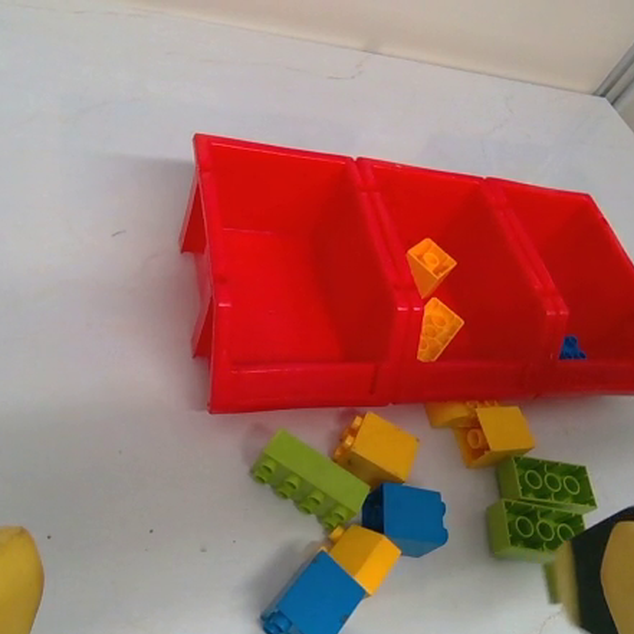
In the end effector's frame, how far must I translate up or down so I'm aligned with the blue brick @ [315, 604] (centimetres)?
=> The gripper should go 16.4 centimetres down.
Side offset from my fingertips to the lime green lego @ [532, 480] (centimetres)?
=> It's 14.8 centimetres right.
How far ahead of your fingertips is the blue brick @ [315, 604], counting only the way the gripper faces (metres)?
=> Approx. 0.126 metres.
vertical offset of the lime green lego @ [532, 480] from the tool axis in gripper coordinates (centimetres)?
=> You'd move 18.0 centimetres down.
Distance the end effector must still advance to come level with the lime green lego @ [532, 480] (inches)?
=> Roughly 9.4 inches.
